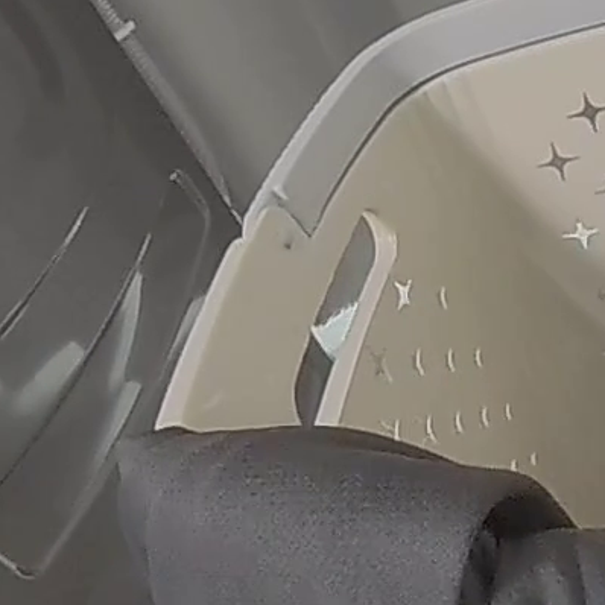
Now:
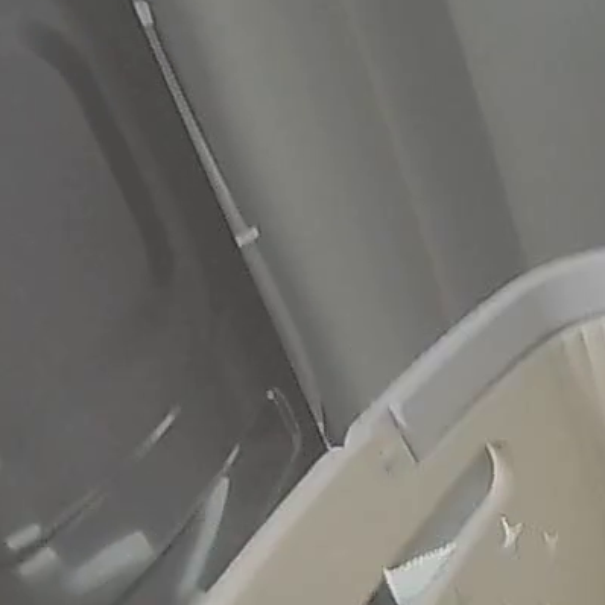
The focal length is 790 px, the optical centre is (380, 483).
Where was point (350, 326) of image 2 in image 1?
[237, 97]
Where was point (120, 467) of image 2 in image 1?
[47, 267]
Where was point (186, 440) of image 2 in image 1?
[99, 236]
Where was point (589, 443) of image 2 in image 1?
[460, 171]
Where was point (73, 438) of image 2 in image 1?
out of view
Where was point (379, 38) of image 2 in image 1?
out of view
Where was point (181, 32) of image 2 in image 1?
out of view
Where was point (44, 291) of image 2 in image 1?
out of view
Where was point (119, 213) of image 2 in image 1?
out of view
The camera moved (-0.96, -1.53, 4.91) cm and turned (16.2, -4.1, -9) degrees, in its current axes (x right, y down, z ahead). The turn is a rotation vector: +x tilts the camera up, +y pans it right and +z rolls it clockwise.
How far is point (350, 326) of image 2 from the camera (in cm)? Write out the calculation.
In image 1: (237, 97)
Lens distortion: too large to triangulate
Depth ≈ 66.0 cm
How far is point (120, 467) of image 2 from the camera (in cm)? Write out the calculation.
In image 1: (47, 267)
Lens distortion: too large to triangulate
Depth ≈ 38.3 cm
